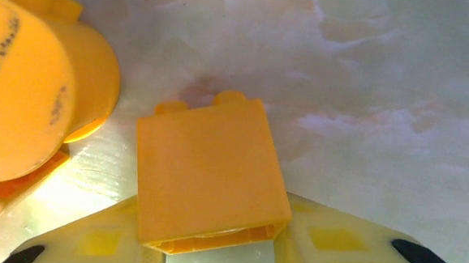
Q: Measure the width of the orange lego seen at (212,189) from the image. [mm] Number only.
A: 32
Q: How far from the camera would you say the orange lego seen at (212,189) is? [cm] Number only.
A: 7.0
